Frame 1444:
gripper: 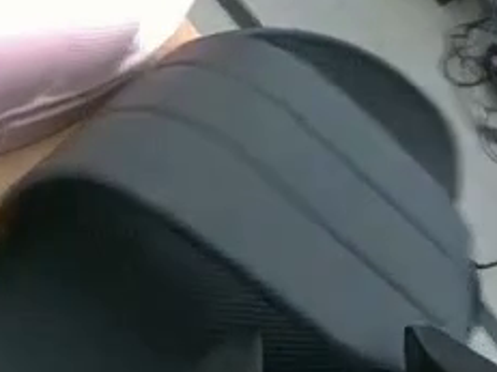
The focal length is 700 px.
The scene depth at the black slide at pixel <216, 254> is 4.4 inches.
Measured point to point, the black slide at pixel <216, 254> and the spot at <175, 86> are 1.5 inches apart.
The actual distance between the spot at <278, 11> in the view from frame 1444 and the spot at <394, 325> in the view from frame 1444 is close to 68.7 inches.
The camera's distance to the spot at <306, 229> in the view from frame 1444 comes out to 4.9 inches.
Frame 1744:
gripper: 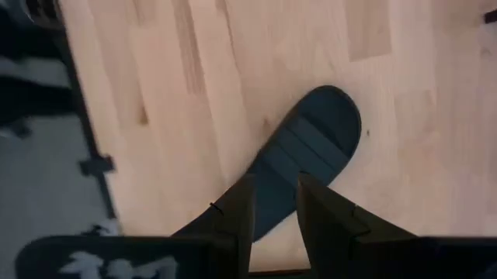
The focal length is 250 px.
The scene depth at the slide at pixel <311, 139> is 11.6 inches.
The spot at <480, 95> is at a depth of 11.6 inches.
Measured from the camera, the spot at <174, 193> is 15.2 inches away.
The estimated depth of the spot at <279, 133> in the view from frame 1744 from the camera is 12.1 inches.
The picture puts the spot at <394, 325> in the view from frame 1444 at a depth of 4.7 inches.
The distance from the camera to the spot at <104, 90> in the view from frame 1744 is 14.5 inches.
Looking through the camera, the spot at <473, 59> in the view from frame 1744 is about 11.4 inches away.
